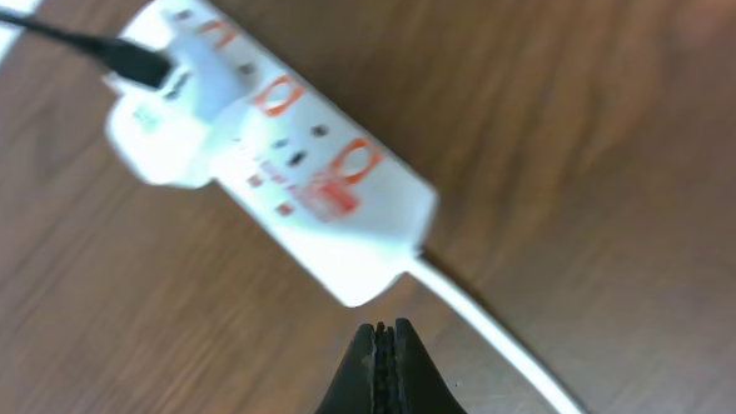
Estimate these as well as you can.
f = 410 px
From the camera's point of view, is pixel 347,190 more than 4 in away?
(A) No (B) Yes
(B) Yes

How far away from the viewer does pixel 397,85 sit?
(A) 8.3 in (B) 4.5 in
(A) 8.3 in

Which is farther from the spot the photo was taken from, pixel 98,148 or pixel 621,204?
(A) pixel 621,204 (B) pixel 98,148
(B) pixel 98,148

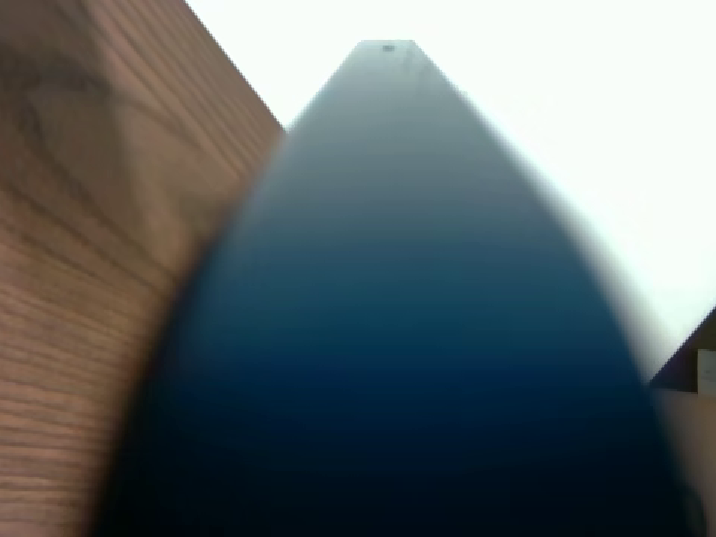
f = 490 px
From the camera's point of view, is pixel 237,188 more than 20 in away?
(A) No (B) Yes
(A) No

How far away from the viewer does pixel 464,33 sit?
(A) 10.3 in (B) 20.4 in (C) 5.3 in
(A) 10.3 in

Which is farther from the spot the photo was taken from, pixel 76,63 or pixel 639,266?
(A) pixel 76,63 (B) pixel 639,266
(B) pixel 639,266

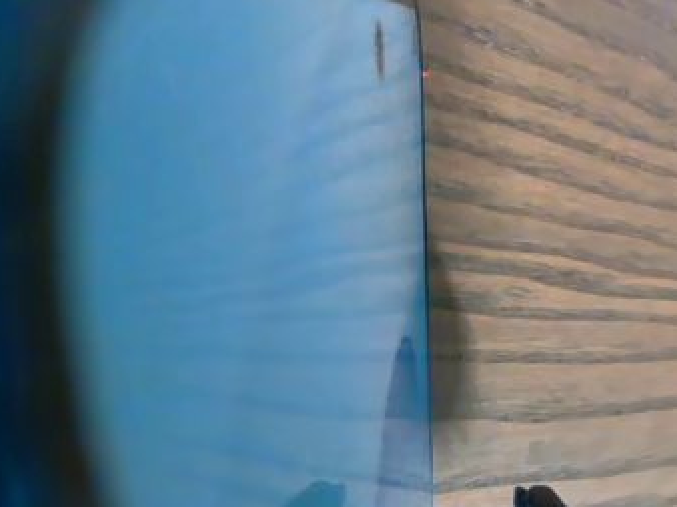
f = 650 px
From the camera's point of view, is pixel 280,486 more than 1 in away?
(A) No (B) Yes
(B) Yes

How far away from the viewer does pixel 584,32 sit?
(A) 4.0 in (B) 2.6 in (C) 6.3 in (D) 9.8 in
(A) 4.0 in

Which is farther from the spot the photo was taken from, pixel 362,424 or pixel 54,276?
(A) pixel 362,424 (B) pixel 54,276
(A) pixel 362,424

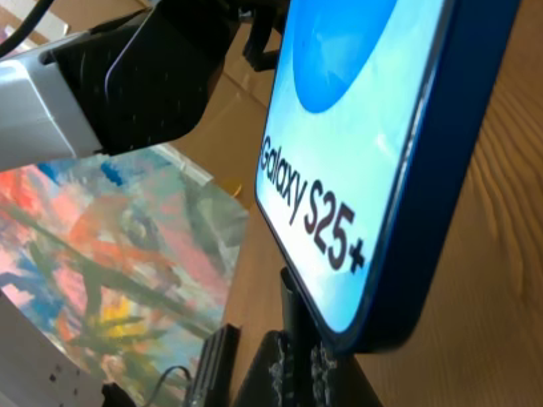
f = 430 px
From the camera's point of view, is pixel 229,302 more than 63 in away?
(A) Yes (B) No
(B) No

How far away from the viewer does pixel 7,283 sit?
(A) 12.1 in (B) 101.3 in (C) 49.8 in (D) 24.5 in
(C) 49.8 in

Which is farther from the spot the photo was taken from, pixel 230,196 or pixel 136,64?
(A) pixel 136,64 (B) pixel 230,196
(B) pixel 230,196

